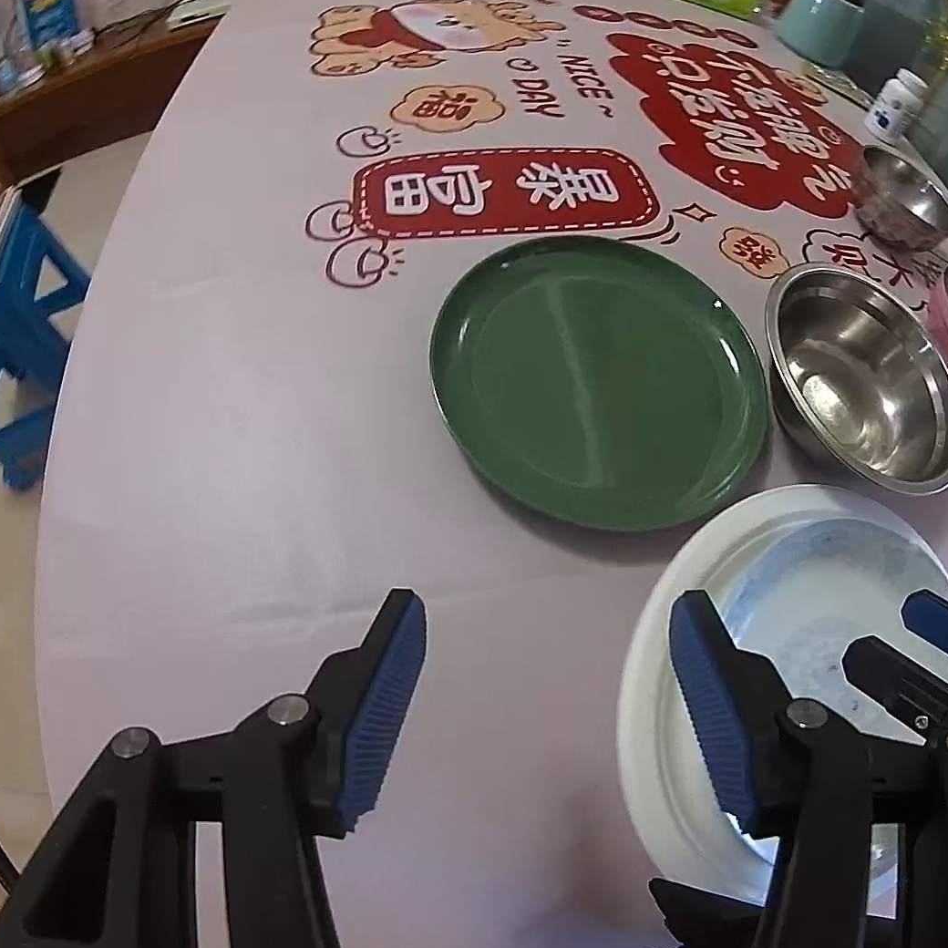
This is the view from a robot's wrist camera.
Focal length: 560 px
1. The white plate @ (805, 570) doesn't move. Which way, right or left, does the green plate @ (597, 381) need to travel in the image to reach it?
right
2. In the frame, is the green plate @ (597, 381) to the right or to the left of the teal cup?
left
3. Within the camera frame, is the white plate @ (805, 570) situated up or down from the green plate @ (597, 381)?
down
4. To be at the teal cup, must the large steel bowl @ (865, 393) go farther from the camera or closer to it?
farther
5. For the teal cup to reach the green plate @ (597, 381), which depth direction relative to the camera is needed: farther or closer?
closer
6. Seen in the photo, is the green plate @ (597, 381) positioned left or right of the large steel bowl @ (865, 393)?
left
